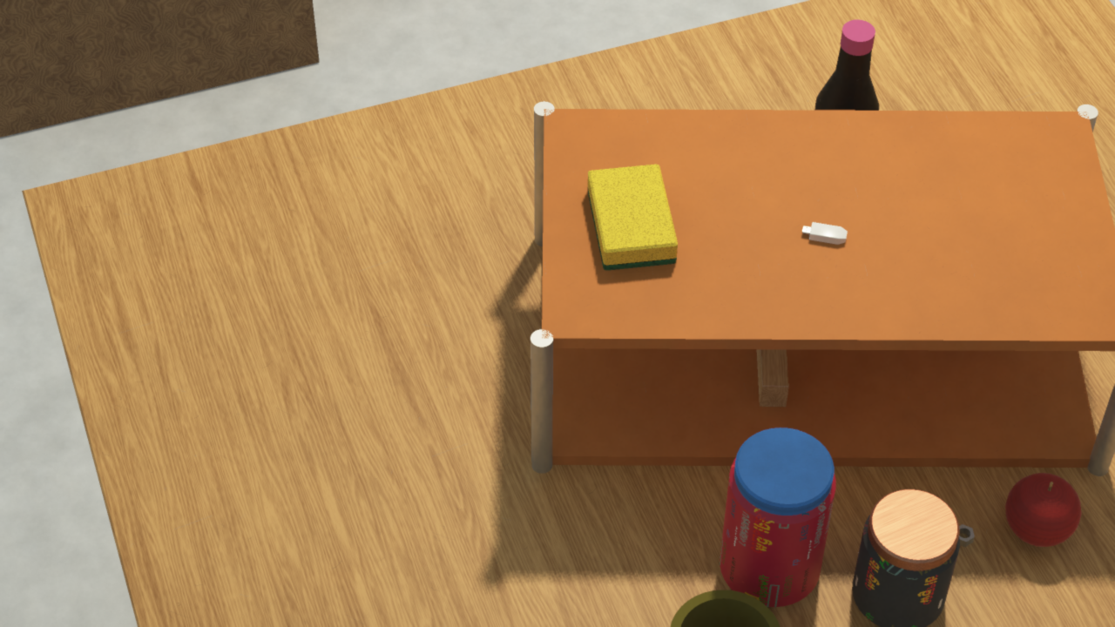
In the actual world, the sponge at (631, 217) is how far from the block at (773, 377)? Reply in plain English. Approximately 0.21m.
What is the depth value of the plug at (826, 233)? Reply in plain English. Depth: 1.79m.
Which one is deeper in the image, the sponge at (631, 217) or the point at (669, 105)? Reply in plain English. My answer is the point at (669, 105).
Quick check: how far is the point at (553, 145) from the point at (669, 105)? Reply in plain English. It's about 0.32m.
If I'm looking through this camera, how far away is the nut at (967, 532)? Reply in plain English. That's 1.81m.
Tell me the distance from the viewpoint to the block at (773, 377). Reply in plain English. The depth is 1.87m.
